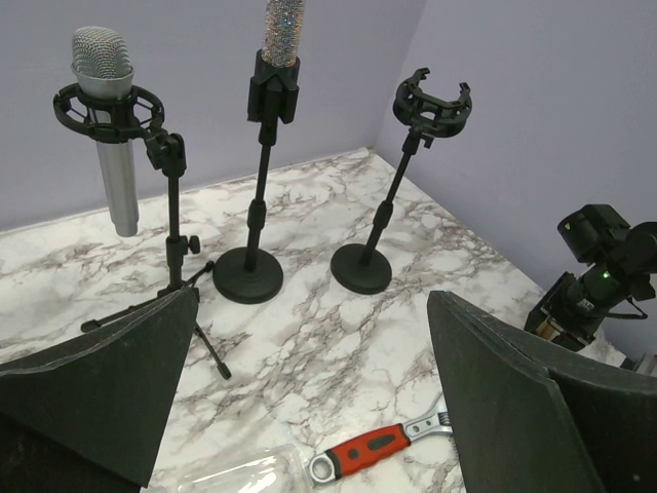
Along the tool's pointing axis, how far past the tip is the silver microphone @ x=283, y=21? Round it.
0.36 meters ahead.
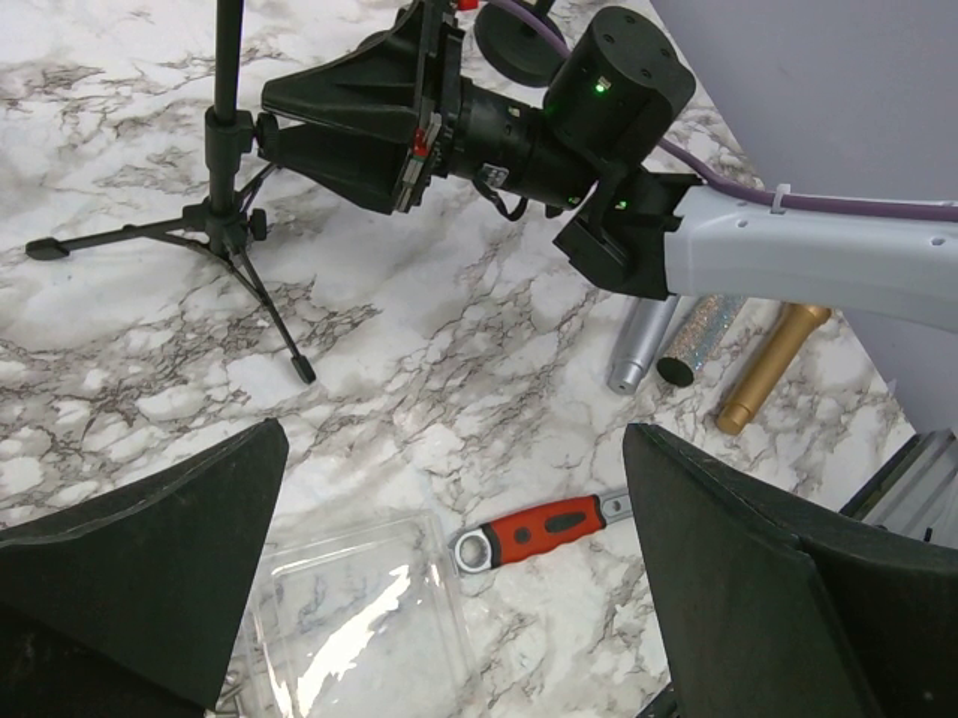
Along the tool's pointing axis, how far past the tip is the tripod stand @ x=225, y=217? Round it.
0.24 meters ahead.
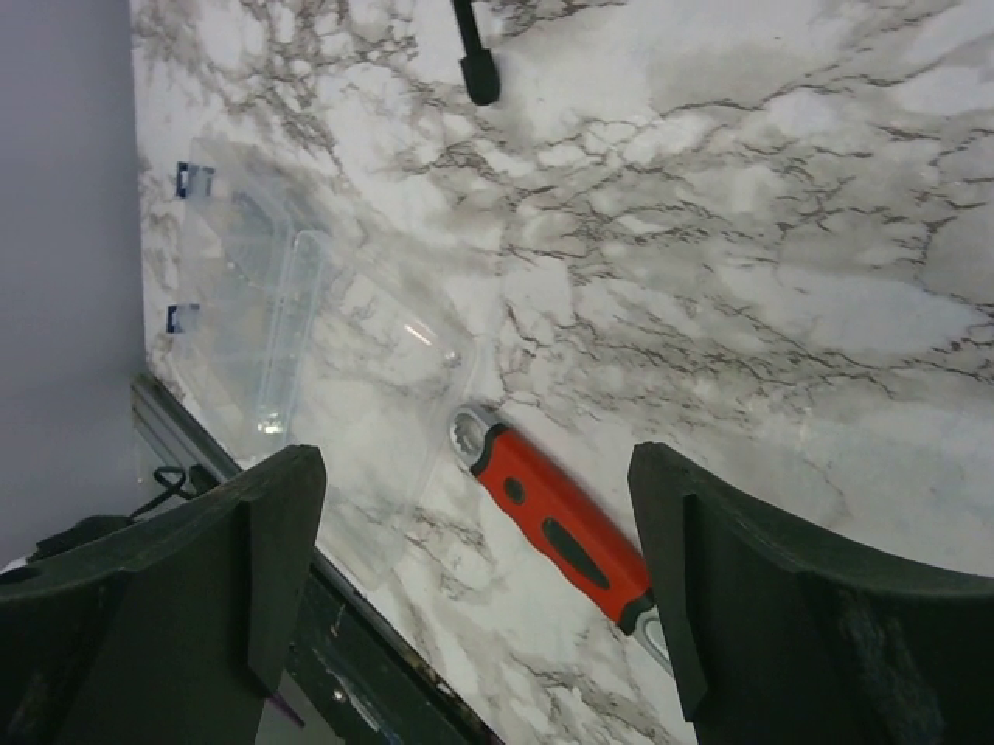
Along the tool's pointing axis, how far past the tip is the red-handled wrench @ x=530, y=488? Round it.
0.06 meters ahead.
